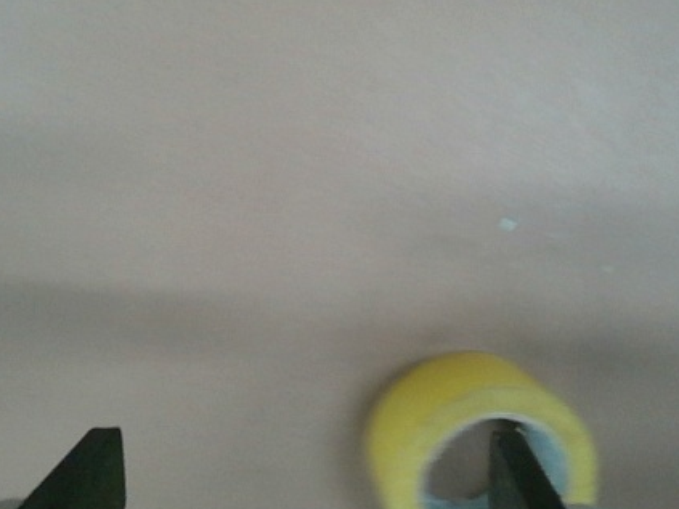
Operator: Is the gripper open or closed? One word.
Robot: Open
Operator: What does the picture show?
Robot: A roll of yellow tape sits on a plain, pale surface, with the dark tips of a gripper at the bottom edge.
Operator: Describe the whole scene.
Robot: The view is of a plain greyish-beige surface with soft shadows and a small pale speck on it. A roll of yellow tape with a light blue inner core is at the lower right, partly cut off by the bottom edge. Two dark gripper fingertips reach in from the bottom, and the right one overlaps the hole of the roll.
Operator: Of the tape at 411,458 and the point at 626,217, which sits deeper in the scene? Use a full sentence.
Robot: Seen from the camera, of the tape at 411,458 and the point at 626,217 the further one is the point at 626,217.
